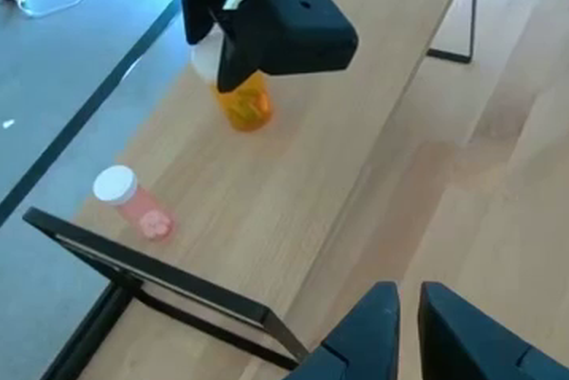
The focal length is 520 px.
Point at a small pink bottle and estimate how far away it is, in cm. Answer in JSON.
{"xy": [118, 190], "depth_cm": 32.4}
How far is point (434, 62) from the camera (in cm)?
61.6
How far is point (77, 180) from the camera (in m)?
1.627
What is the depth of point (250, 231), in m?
0.367
